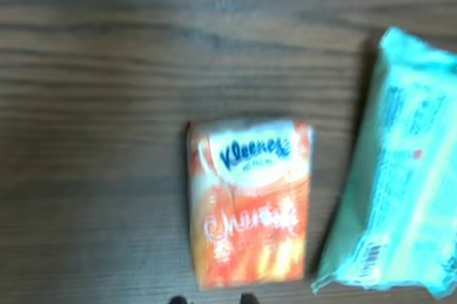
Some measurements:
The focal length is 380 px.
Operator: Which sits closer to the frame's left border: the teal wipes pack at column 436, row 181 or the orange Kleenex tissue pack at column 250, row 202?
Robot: the orange Kleenex tissue pack
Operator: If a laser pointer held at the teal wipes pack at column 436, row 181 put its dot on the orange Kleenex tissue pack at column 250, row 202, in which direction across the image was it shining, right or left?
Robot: left
